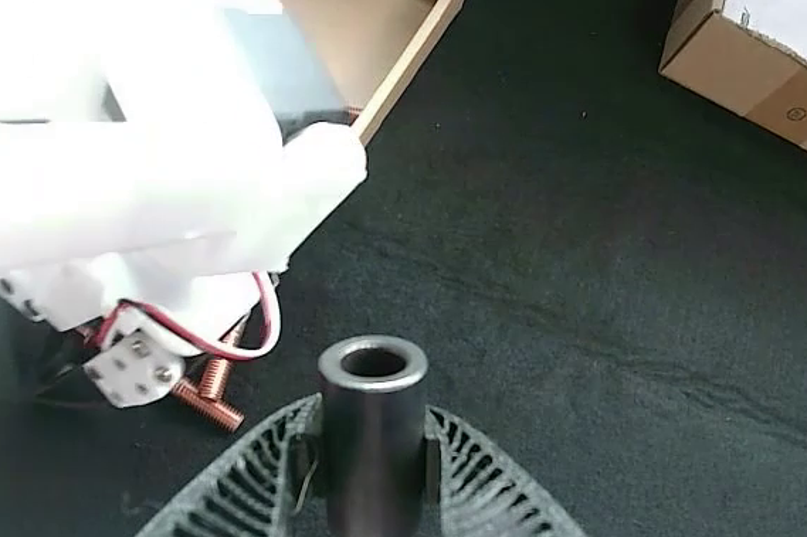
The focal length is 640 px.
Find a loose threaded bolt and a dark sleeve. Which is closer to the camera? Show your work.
Loose threaded bolt: pixel (213, 393), depth ≈ 28.4 cm
Dark sleeve: pixel (370, 397), depth ≈ 11.3 cm
Depths: 11.3 < 28.4
Closer: dark sleeve
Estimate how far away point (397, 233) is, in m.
0.344
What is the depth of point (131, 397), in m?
0.218
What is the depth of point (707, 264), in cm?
38.7
